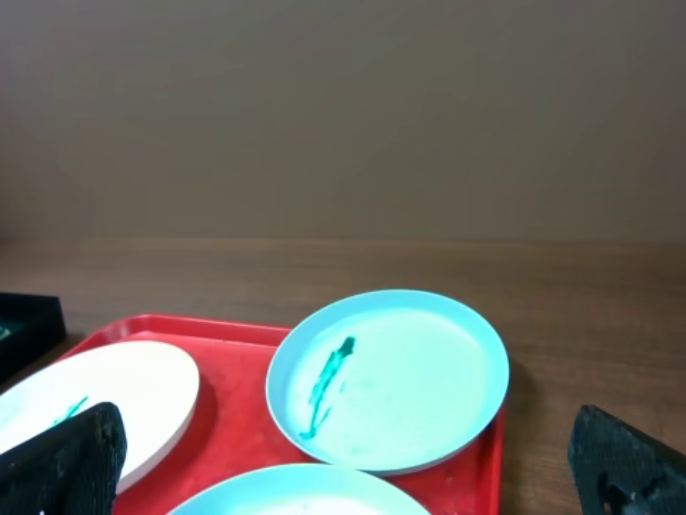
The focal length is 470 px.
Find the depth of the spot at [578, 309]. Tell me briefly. Roughly 17.3 inches from the viewpoint.
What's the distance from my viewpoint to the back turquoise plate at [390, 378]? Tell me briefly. Roughly 14.4 inches from the viewpoint.
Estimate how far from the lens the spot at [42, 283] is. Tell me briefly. I'd say 26.1 inches.
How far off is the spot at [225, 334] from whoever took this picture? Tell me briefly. That's 18.3 inches.
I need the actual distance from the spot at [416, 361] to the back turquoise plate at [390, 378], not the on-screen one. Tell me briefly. Just about 1.1 inches.
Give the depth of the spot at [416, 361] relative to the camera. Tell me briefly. 14.9 inches from the camera.
